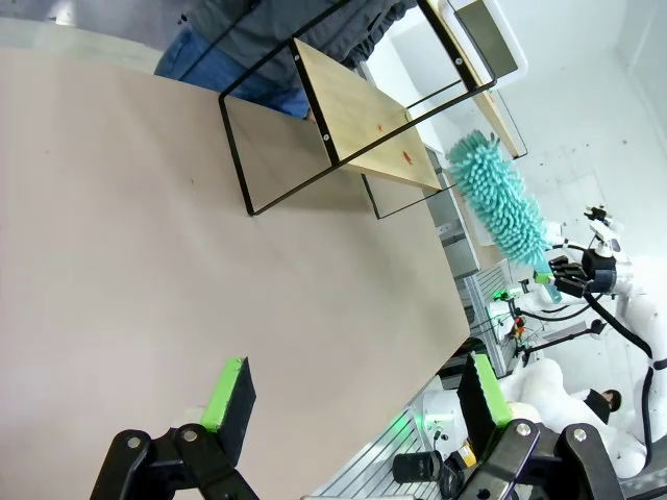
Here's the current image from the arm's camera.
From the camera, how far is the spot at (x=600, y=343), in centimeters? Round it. About 290 centimeters from the camera.
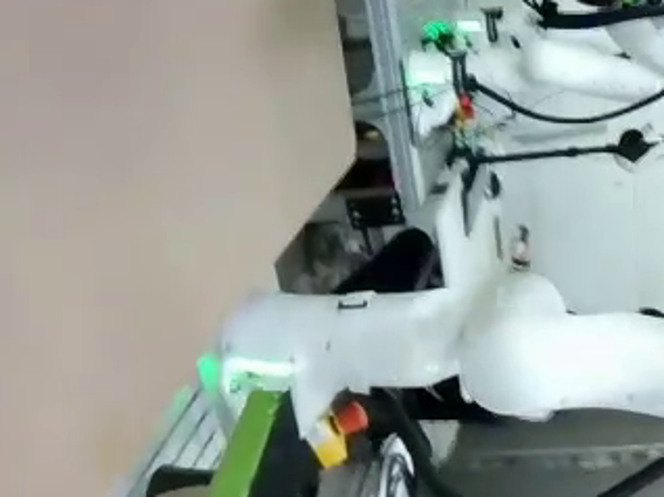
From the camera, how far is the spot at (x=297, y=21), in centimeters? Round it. About 89 centimeters from the camera.
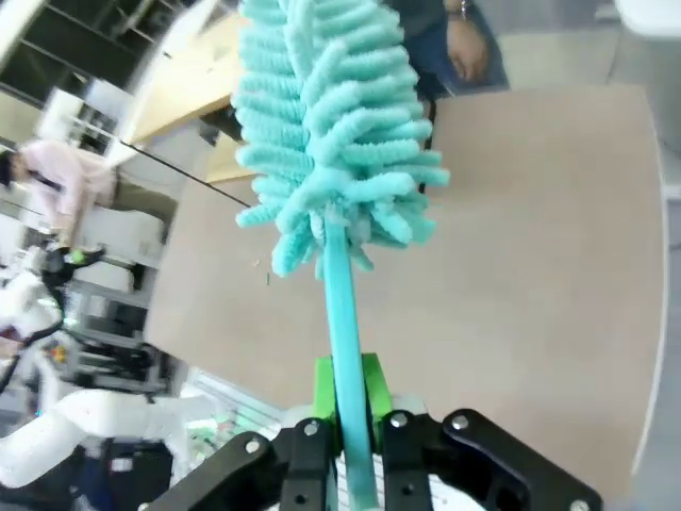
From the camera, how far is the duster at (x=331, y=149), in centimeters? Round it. About 12 centimeters from the camera.
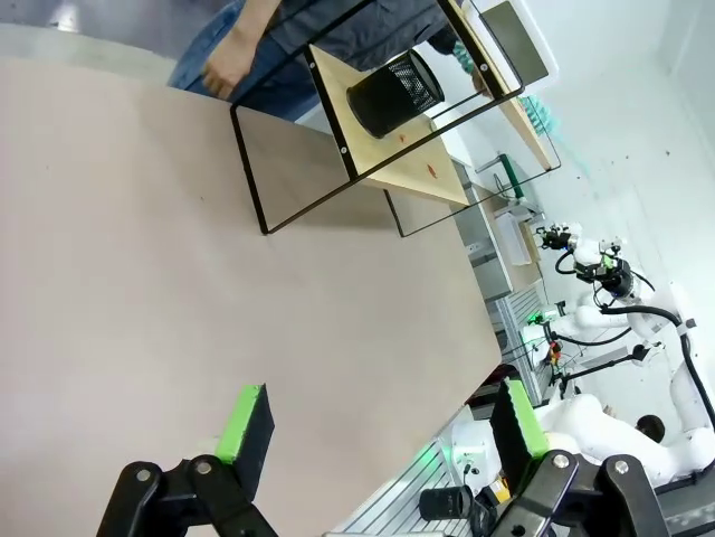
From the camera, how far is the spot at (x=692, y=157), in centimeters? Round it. About 257 centimeters from the camera.
